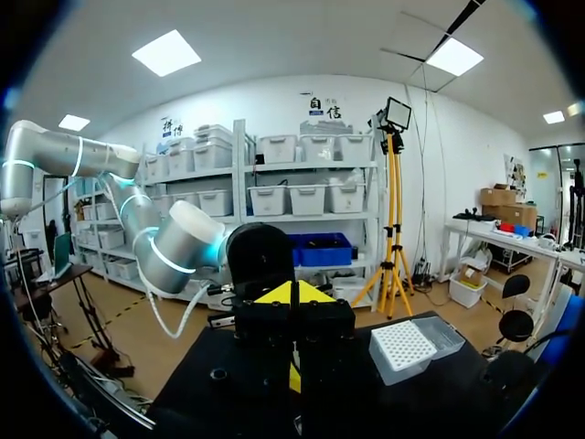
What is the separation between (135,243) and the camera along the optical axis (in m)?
0.26

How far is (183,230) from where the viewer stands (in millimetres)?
250

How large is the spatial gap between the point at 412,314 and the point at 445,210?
1489 millimetres

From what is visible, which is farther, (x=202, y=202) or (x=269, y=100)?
(x=269, y=100)

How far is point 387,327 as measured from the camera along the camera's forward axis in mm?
337

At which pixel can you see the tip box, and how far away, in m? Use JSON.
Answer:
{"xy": [407, 347], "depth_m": 0.260}

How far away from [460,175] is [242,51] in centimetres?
316.8

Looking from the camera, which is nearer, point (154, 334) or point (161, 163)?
point (154, 334)

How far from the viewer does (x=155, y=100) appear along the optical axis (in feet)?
6.17

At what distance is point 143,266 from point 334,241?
1765 mm

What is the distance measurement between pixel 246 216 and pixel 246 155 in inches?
21.06

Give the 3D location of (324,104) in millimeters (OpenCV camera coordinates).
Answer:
(319, -1263, 1965)

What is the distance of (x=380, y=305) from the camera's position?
5.040 ft

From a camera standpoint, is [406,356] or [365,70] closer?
[406,356]

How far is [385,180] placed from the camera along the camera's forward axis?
137.7 cm

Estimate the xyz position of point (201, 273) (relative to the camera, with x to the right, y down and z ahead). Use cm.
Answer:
(-104.1, 64.8, 186.6)

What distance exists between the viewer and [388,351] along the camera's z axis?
0.27m

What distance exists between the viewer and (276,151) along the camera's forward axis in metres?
1.50
